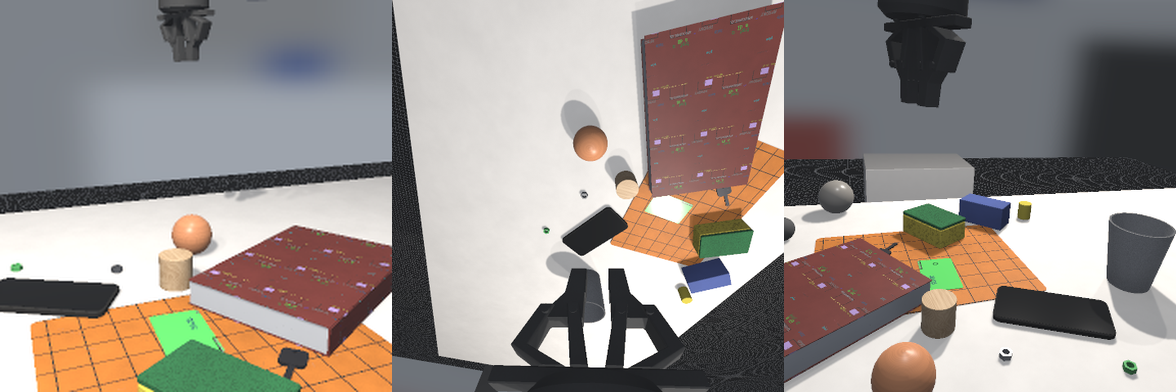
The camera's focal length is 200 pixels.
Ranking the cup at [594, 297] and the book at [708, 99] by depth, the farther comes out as the cup.
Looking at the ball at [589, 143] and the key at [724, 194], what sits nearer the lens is the ball.
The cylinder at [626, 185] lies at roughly 34.5 cm from the camera.
